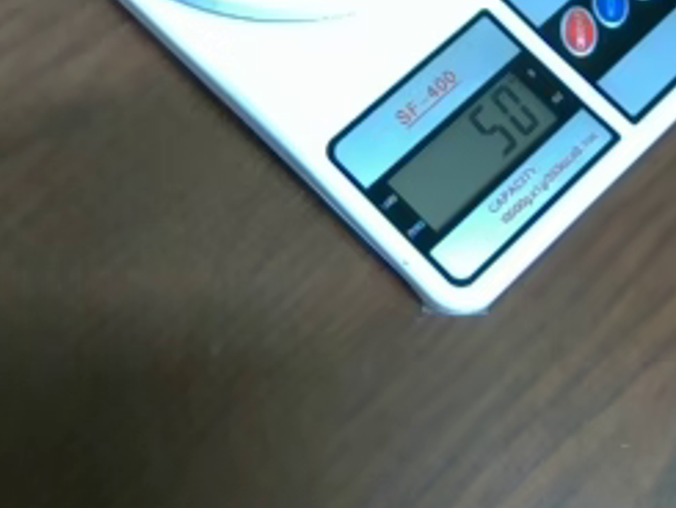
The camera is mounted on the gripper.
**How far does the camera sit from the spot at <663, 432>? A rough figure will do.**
Somewhere near 0.24 m.

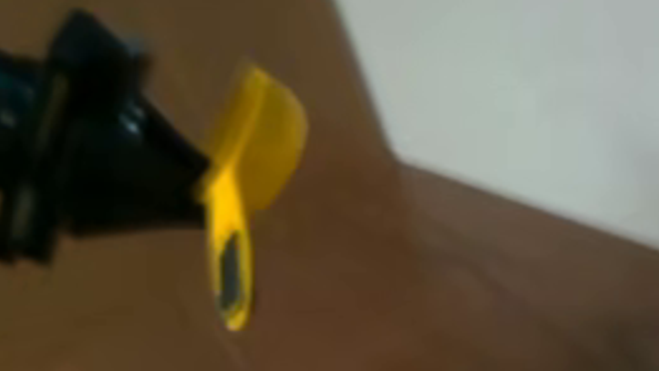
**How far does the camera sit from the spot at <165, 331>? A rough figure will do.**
Somewhere near 0.93 m.

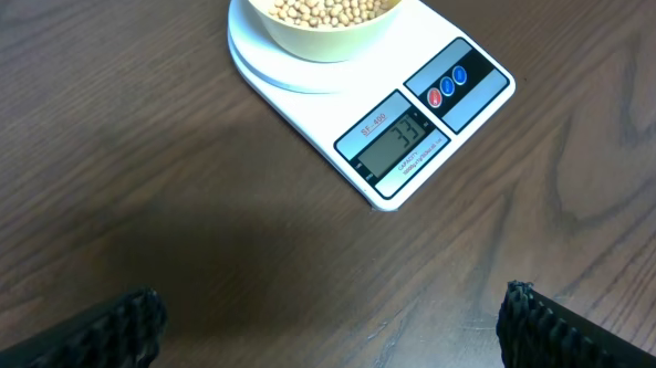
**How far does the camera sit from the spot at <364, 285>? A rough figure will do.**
Somewhere near 0.24 m.

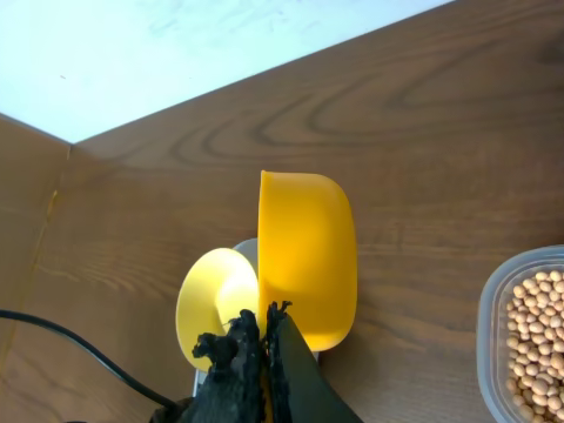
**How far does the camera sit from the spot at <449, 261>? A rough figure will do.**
Somewhere near 0.33 m.

